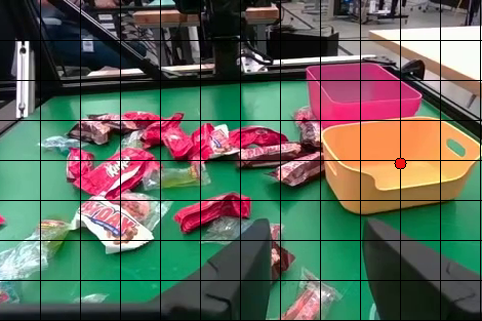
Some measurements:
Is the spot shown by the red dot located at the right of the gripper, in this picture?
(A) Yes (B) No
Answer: (A) Yes
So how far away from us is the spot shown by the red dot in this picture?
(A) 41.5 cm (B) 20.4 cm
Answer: (A) 41.5 cm
